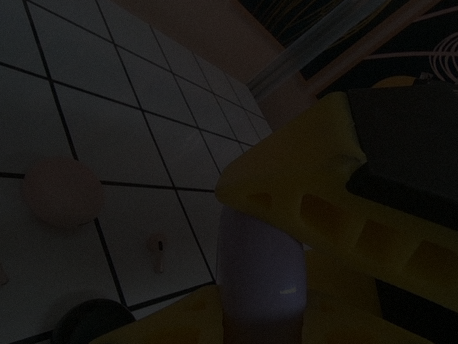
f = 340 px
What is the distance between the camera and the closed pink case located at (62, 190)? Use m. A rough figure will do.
Roughly 0.21 m from the viewpoint.
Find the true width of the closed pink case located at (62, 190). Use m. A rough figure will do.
Best guess: 0.05 m.
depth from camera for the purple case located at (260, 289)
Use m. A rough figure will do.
I'd estimate 0.07 m.
